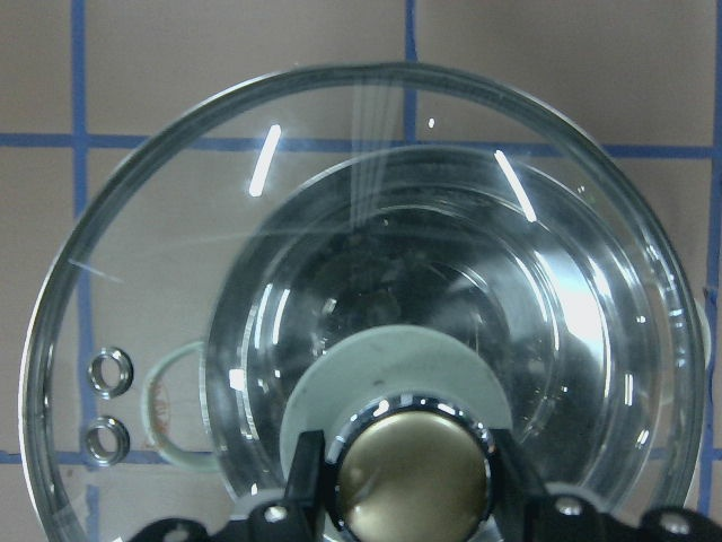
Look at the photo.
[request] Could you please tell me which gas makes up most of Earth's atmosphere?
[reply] Nitrogen
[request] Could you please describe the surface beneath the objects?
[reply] It is a beige or light brown surface crossed by blue lines that form a grid.
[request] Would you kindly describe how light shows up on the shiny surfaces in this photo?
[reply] As bright white reflections and glare
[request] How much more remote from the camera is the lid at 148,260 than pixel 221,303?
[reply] 145 millimetres
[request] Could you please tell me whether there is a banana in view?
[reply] No, there is no banana in view.
